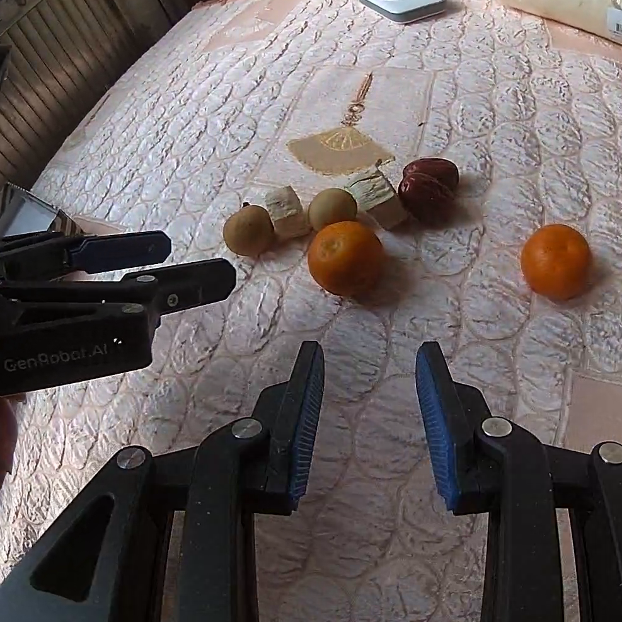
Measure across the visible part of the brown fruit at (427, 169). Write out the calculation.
Real size ≈ 2.7 cm
Edge pixels: (408, 164), (459, 178)
Apparent size = √((459 − 408)² + (178 − 164)²) = 53 px
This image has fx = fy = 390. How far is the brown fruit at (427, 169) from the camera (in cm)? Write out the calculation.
Depth = focal length × real size ÷ apparent size = 390 × 2.7 ÷ 53 = 19.9 cm
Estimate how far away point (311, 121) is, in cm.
26.3
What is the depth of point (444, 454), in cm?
7.5
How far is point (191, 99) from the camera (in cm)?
33.0
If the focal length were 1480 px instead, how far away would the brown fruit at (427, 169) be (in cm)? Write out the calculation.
Depth = focal length × real size ÷ apparent size = 1480 × 2.7 ÷ 53 = 75.4 cm
